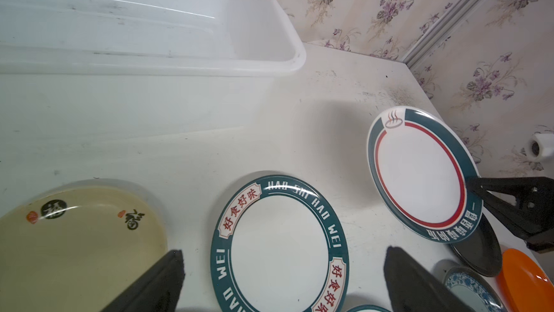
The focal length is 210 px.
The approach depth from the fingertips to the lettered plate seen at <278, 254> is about 12 cm.
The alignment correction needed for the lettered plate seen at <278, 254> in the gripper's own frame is 1 cm to the left and 16 cm down.
